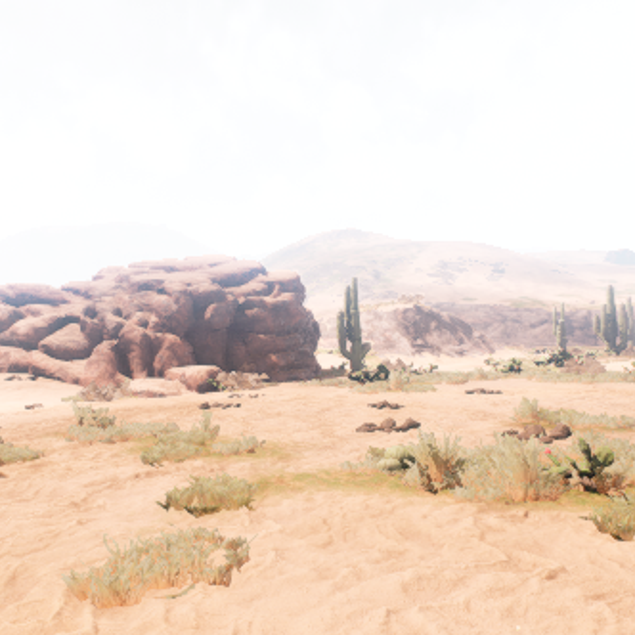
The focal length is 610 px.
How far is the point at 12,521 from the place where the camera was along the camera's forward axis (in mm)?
3583

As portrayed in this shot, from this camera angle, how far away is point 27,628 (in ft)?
7.01

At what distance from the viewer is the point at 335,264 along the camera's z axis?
77.7m

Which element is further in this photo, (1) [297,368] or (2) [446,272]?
(2) [446,272]

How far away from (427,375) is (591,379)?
15.6 feet

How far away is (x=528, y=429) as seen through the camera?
6728 millimetres

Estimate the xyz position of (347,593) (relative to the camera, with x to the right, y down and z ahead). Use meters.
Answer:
(0.11, 1.13, 2.46)

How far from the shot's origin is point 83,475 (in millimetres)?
5105

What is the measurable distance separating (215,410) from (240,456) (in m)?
4.24

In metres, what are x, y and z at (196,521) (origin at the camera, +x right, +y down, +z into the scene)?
(-0.75, 1.25, 3.63)

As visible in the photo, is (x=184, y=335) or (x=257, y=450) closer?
(x=257, y=450)

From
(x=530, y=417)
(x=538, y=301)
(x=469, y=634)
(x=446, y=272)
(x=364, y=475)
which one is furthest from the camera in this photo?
(x=446, y=272)

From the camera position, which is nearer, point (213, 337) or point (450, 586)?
point (450, 586)

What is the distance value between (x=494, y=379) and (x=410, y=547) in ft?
43.6

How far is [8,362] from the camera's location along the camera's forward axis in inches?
686

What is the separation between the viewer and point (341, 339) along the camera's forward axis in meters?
22.2

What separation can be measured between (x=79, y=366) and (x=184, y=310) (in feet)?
11.5

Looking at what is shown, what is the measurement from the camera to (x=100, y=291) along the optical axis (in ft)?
65.8

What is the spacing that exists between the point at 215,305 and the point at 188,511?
47.9ft

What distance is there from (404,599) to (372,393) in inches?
405

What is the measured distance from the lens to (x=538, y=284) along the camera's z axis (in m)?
71.9

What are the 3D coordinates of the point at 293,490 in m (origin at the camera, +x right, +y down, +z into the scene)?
(-0.19, 1.27, 4.40)

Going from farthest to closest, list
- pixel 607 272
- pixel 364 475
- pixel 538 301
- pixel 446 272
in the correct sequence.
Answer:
pixel 607 272 → pixel 446 272 → pixel 538 301 → pixel 364 475
